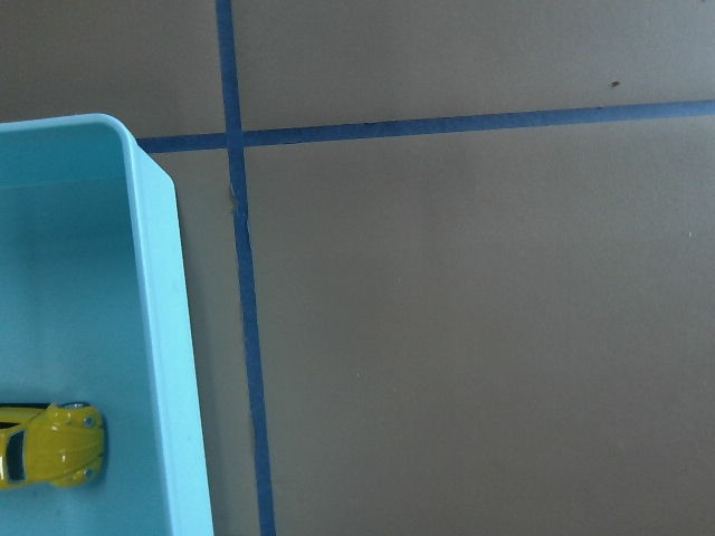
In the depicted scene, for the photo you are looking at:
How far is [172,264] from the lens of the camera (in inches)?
11.75

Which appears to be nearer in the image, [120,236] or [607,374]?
[120,236]

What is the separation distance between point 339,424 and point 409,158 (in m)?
0.185

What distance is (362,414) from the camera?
1.134 feet

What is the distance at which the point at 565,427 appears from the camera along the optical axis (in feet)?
1.162

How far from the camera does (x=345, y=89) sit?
34.3 cm

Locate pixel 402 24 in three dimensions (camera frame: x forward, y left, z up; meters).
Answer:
(0.345, -0.029, 0.162)

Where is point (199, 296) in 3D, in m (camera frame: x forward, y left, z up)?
(0.338, 0.104, -0.020)

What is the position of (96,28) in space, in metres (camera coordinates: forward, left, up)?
(0.332, 0.169, 0.153)

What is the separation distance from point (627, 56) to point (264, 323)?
0.307 meters

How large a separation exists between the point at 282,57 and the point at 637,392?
33.2 centimetres

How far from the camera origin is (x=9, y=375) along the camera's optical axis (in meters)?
0.328

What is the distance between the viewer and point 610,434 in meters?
0.356

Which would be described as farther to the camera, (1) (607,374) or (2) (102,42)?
(1) (607,374)

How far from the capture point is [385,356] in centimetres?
34.6

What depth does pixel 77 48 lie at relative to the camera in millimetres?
331

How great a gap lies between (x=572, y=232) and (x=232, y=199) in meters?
0.230

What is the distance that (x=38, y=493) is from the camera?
1.081 ft

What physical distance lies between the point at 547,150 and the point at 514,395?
6.66 inches

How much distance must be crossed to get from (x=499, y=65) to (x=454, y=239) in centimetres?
12.2

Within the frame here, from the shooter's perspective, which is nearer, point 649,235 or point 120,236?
point 120,236
